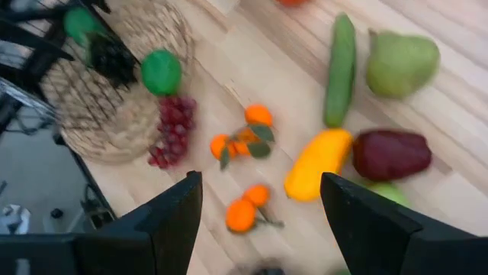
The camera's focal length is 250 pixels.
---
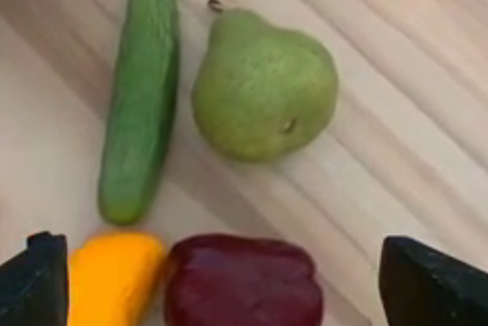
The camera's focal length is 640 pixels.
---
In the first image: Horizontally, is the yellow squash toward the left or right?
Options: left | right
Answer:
right
